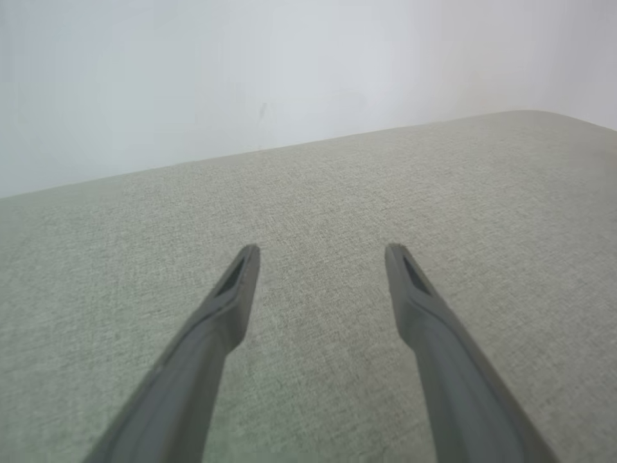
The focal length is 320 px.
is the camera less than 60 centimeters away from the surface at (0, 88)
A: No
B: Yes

B

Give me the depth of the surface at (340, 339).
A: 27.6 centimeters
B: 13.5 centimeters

B

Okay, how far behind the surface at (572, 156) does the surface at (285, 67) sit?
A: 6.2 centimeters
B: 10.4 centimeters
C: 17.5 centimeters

C

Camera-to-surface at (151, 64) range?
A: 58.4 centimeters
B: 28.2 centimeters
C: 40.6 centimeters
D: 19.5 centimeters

C

